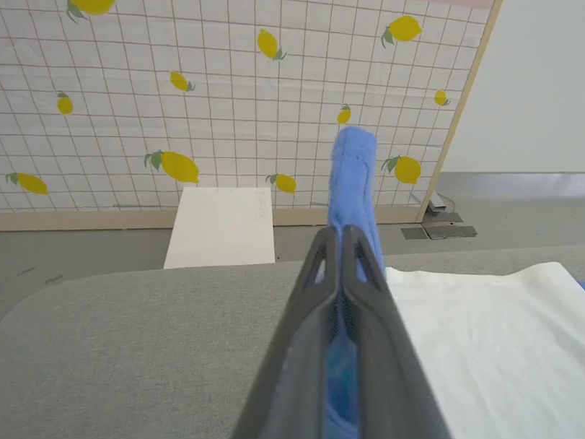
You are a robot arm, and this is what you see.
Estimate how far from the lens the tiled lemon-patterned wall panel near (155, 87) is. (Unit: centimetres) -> 75.9
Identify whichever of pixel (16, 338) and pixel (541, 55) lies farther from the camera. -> pixel (541, 55)
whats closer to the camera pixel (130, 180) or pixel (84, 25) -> pixel (84, 25)
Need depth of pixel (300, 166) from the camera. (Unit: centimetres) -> 92.4
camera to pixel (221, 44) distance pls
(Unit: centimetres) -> 71.0
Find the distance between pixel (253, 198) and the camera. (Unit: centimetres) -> 92.5
